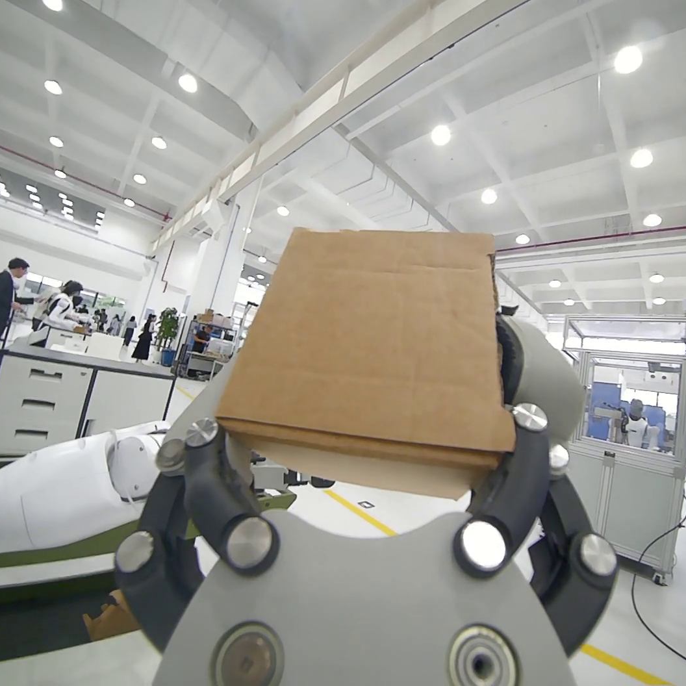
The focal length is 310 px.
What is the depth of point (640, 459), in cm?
233.0
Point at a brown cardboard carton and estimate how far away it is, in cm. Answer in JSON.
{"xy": [369, 353], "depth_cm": 9.0}
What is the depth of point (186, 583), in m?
0.067
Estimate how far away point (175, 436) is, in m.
0.088
